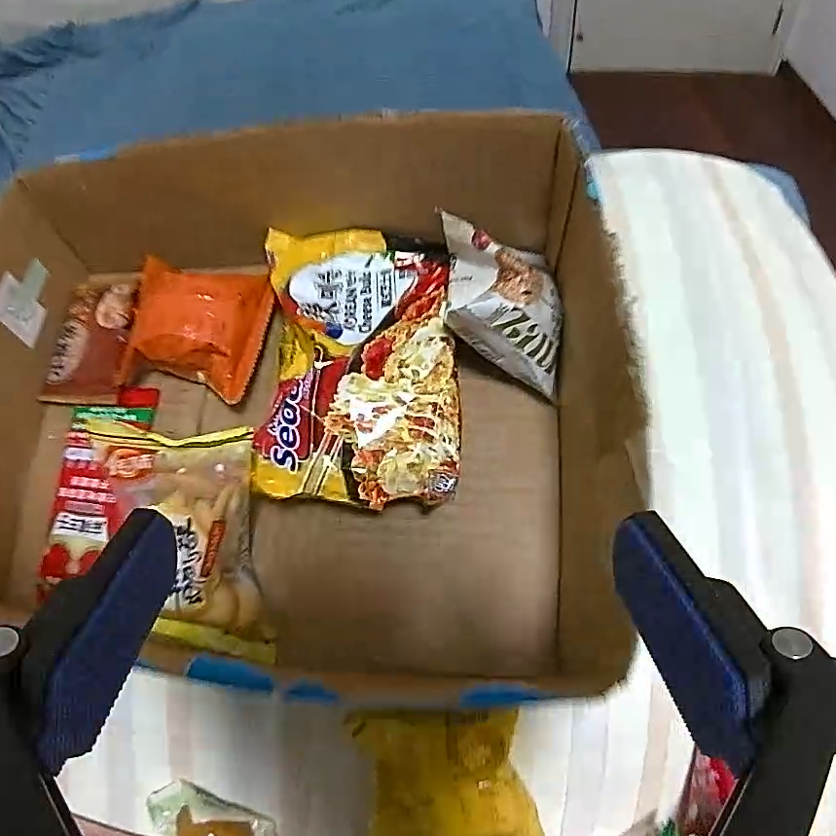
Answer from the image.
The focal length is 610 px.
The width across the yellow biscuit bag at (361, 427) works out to 0.09 m.
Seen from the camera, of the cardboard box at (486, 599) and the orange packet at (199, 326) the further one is the orange packet.
